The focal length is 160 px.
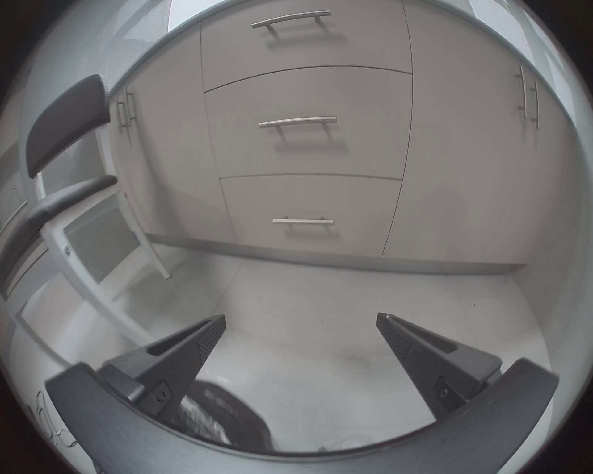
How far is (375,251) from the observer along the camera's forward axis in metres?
0.42

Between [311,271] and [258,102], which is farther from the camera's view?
[311,271]

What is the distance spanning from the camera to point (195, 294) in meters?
0.48

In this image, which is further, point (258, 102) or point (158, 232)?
point (158, 232)

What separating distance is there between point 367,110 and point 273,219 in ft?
1.06

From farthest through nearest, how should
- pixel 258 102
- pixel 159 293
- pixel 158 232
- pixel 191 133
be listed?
pixel 158 232
pixel 159 293
pixel 191 133
pixel 258 102

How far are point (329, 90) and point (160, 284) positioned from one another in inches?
32.40

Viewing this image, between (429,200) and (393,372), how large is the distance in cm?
41.2

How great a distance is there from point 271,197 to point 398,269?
0.49m

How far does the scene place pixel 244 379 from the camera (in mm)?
280

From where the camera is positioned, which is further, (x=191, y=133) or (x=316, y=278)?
(x=316, y=278)

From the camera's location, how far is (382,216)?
363mm

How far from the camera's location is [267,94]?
258mm

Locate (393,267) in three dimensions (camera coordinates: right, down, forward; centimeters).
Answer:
(35.0, 10.8, 51.6)

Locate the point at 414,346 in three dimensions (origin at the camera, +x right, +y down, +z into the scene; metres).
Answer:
(0.054, 0.049, 0.054)

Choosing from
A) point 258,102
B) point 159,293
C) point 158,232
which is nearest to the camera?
point 258,102

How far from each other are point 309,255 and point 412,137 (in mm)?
459

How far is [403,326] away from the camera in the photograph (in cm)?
6.9

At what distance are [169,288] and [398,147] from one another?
82.7 cm

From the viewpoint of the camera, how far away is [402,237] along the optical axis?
1.244ft

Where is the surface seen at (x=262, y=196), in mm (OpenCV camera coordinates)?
(-88, -107, 404)

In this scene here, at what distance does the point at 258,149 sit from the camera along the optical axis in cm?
33.3

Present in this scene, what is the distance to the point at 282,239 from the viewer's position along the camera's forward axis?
0.47 meters
